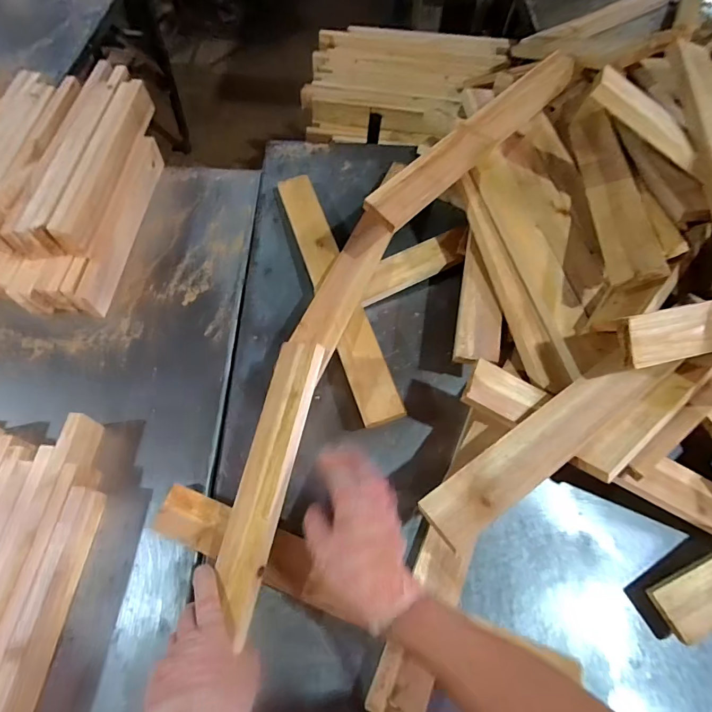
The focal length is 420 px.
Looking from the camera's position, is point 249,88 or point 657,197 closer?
point 657,197

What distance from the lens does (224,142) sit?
2102mm

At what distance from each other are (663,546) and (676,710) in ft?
0.58

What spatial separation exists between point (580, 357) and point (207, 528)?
542mm

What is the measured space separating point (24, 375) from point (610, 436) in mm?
817

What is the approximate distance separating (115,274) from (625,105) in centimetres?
79.6

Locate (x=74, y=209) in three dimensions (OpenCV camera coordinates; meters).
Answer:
(-0.425, -0.221, 0.638)

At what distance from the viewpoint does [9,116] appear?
2.374 ft

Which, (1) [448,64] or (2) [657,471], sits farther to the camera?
(1) [448,64]

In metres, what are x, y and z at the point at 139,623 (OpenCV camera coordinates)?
(-0.257, 0.319, 0.503)

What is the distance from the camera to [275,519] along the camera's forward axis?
47.5 centimetres

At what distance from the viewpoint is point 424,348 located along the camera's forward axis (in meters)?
0.68

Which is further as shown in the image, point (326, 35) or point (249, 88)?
point (249, 88)

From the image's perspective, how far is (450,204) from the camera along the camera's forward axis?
83.9 centimetres

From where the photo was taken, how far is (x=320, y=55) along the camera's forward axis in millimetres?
1178

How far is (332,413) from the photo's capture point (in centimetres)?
63.2

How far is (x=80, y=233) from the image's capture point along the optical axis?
25.34 inches

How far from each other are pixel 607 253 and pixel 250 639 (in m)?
0.64

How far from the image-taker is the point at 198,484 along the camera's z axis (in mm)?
576

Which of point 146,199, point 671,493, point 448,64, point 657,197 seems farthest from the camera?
point 448,64

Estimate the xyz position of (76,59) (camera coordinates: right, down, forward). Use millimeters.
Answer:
(-716, -760, 1081)

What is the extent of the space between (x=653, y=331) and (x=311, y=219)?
541 mm

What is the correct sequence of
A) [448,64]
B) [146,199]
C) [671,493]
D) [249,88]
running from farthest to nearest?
[249,88]
[448,64]
[146,199]
[671,493]
